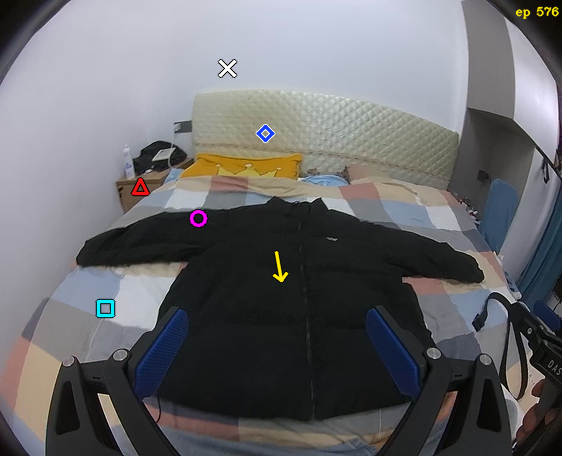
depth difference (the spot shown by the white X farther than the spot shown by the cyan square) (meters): 0.589
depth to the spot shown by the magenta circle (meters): 0.637
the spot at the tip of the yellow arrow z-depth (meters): 0.483
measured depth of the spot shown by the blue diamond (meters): 1.137
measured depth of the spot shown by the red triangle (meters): 1.080
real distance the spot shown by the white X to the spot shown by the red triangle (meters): 0.905
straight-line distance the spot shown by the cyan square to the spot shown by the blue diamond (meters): 1.155
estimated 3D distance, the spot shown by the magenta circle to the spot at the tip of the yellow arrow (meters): 0.340
